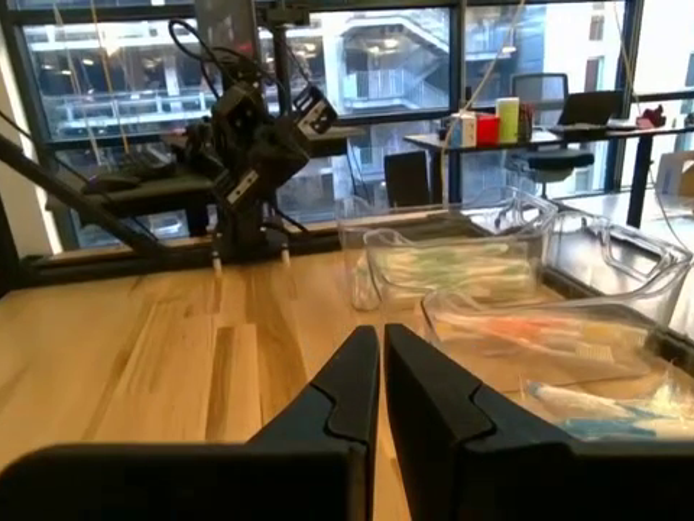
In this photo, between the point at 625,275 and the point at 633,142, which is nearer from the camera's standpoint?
the point at 625,275

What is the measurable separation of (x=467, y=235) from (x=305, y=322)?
358 millimetres

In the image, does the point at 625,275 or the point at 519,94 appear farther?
the point at 519,94

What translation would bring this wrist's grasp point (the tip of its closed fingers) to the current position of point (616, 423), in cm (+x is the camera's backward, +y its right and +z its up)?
(-19.0, 16.3, -8.6)

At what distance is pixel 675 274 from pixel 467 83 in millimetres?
3699

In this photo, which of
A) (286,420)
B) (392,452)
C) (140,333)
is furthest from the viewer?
(140,333)

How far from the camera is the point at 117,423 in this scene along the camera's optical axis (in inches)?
15.05

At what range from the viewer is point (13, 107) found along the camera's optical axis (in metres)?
3.066

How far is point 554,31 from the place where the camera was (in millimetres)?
3743

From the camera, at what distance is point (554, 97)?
3.715 metres

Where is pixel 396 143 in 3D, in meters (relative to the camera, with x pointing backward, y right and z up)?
(-3.679, 0.391, 0.914)

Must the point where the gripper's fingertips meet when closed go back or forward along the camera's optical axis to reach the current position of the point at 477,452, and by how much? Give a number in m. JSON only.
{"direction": "back", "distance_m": 0.055}

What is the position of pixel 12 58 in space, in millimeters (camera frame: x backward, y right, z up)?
(-3139, -2292, 1380)

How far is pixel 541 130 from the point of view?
2614 millimetres

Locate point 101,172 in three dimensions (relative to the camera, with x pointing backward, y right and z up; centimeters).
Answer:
(-116.7, -61.9, 22.1)

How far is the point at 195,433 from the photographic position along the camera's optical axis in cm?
36.4

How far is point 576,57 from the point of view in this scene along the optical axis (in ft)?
12.541

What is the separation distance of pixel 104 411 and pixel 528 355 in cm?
38.3

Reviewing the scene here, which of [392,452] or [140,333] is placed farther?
[140,333]

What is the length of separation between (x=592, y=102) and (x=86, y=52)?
3369 mm

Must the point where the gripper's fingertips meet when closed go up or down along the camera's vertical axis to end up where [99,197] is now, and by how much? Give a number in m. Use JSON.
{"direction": "up", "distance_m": 0.154}

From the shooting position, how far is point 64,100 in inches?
131.47

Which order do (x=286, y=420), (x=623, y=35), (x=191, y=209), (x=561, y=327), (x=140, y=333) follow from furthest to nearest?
(x=623, y=35) → (x=191, y=209) → (x=140, y=333) → (x=561, y=327) → (x=286, y=420)

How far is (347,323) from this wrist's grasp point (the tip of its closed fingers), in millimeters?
422

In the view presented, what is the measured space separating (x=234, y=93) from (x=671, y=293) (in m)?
0.538

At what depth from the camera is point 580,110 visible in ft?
8.893

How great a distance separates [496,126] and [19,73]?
318.9 centimetres
